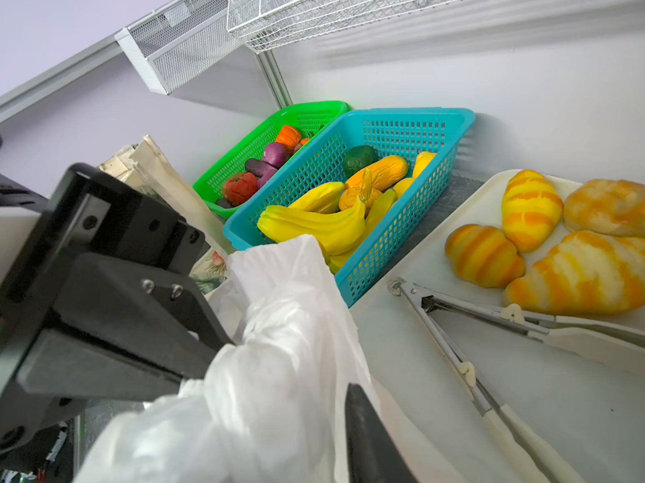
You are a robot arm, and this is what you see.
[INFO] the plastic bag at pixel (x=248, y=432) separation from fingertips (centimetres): 2.4
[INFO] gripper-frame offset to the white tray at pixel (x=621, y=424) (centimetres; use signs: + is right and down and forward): (25.3, 13.5, 7.3)
